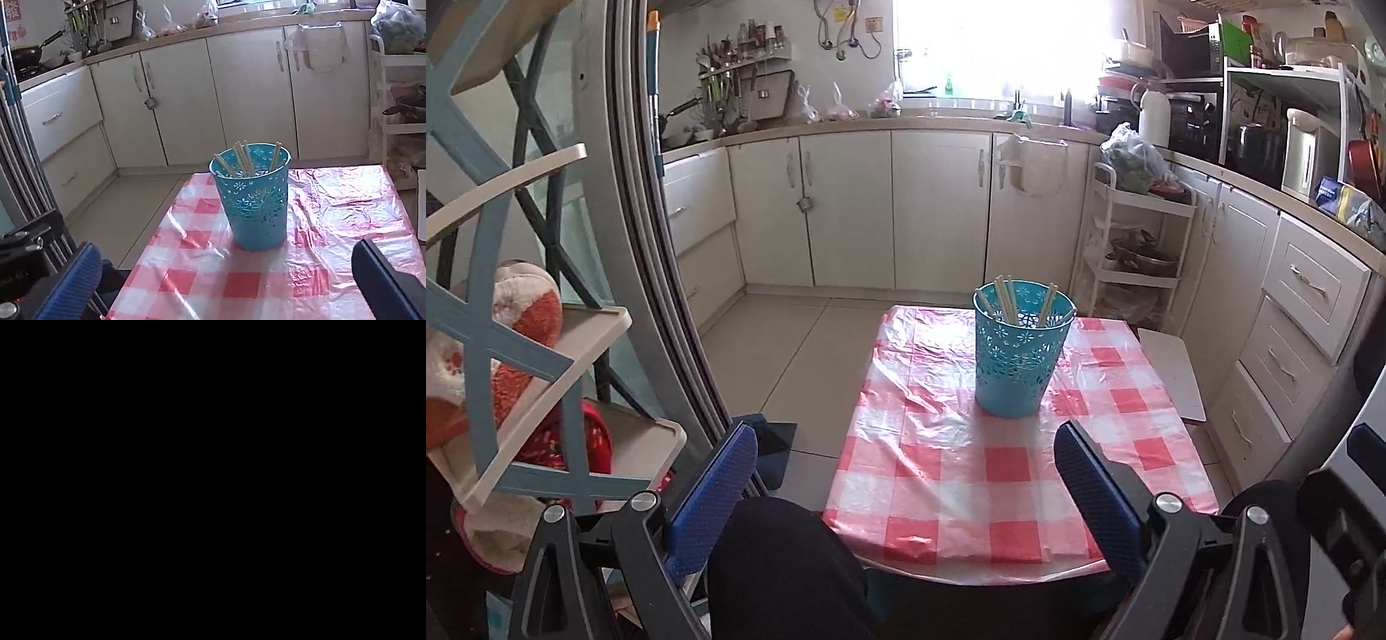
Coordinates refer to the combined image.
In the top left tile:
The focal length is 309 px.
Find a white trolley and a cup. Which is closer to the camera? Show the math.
White trolley: at (420, 129), depth ≈ 106.1 cm
Cup: at (253, 199), depth ≈ 47.4 cm
Compare the depths: 47.4 < 106.1
Closer: cup
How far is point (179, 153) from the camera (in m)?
1.713
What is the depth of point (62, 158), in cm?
140.5
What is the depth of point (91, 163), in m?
1.641
